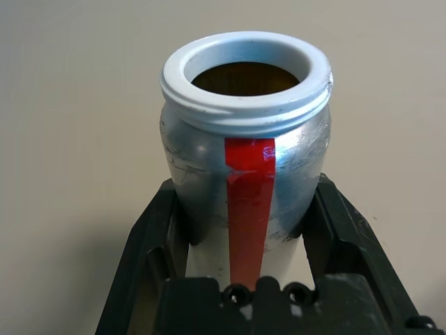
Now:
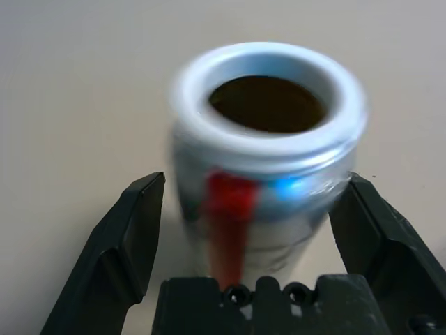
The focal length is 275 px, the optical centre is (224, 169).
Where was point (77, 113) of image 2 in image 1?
[90, 155]
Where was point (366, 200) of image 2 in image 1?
on the gripper
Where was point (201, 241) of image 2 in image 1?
on the gripper
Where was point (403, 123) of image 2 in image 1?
[398, 160]
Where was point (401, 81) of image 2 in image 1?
[396, 116]
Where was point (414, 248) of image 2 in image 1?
on the gripper
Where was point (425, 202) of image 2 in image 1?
[419, 244]
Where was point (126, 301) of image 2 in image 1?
on the gripper
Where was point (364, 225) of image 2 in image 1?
on the gripper
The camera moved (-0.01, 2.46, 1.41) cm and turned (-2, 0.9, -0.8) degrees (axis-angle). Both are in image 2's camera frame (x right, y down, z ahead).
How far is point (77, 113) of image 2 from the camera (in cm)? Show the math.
Same point in image 1: (90, 155)
Lens distortion: small
Corrected for the turn = (90, 155) rotated by (2, -0.9, 0.8) degrees = (85, 143)
Disparity in y = 143 - 113 = 30 px
Pixels from centre = 143 - 169 = -26 px
Depth = (focal length * move down - pixels from centre * move ahead) / disparity = (275 * 2.46 - (-26) * 1.41) / 30 = (676.5 - (-36.66)) / 30 = 713.16 / 30 = 23.8 cm
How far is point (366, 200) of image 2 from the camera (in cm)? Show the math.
Same point in image 1: it moves with the camera, so can't triangulate
Depth ~ 9.1 cm
